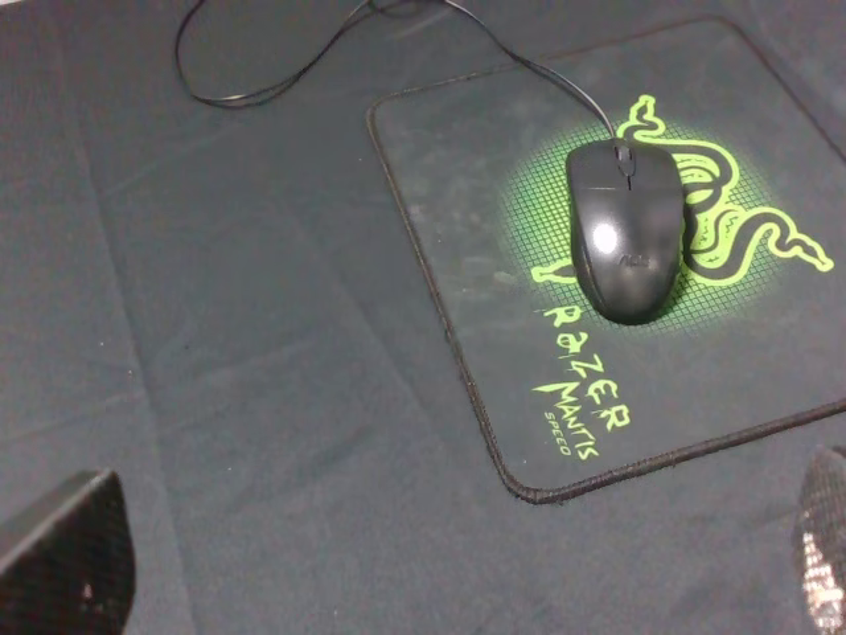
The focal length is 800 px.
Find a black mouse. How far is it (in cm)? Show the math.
Pixel: (627, 195)
Endpoints: (572, 234), (683, 228)
Size in pixels = √((683 − 572)² + (234 − 228)²) = 111 px
Physical size ≈ 5.3 cm
Depth = focal length × physical size ÷ size in pixels = 800 × 5.3 ÷ 111 = 38.2 cm
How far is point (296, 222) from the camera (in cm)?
45.2
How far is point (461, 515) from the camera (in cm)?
35.8
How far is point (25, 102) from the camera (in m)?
0.515
